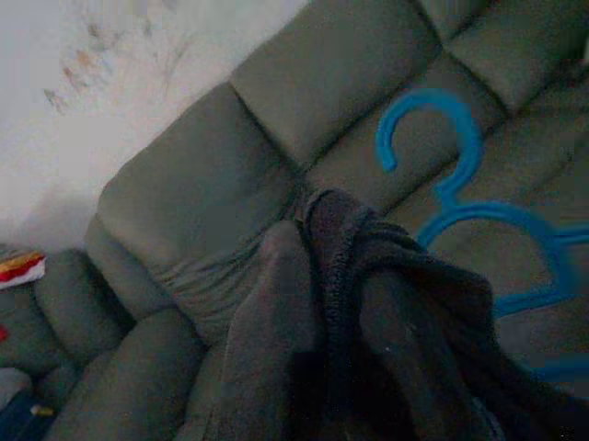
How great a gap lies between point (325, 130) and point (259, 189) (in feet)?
0.755

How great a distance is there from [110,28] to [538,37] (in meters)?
1.164

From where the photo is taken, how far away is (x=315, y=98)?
3.141 feet

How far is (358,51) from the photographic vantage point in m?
0.928

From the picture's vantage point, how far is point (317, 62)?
0.949 metres

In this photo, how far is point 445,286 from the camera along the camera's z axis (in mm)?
80

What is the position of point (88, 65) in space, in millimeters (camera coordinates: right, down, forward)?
(-645, -483, 1145)

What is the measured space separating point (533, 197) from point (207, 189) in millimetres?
722

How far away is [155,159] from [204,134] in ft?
0.507

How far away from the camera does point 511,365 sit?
0.080m

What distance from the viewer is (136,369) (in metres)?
0.876

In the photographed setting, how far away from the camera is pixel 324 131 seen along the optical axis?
0.972 metres

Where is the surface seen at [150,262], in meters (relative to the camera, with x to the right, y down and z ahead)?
(-0.408, 0.113, 1.035)

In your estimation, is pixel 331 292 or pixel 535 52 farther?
pixel 535 52

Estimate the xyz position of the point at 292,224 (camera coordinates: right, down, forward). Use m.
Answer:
(-0.001, 0.001, 0.097)

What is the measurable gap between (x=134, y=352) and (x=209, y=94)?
0.720m

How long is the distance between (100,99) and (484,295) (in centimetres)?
134.9

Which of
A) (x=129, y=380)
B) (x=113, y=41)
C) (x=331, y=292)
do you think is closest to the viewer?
(x=331, y=292)

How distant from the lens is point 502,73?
908 mm

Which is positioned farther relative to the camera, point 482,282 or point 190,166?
point 190,166

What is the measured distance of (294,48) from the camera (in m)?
0.965

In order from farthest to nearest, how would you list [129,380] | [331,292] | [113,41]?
[113,41], [129,380], [331,292]

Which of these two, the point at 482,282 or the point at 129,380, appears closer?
the point at 482,282
